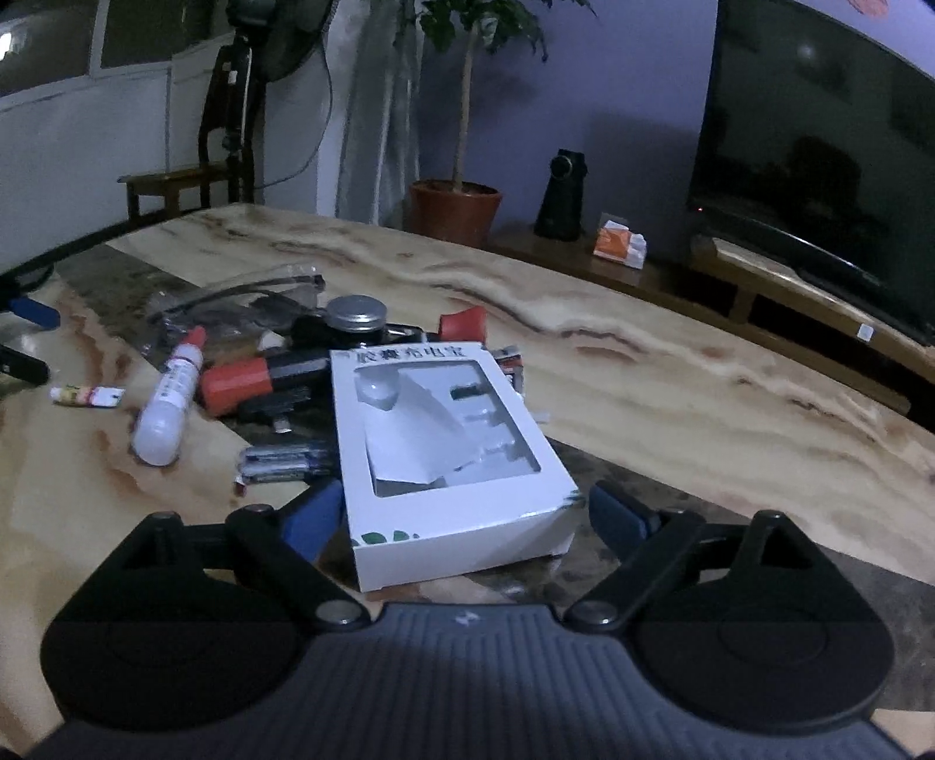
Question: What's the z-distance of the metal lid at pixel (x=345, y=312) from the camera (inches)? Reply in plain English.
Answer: From where the picture was taken, the metal lid at pixel (x=345, y=312) is about 9.9 inches away.

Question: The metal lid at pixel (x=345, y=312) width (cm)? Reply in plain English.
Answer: The metal lid at pixel (x=345, y=312) has a width of 3.8 centimetres.

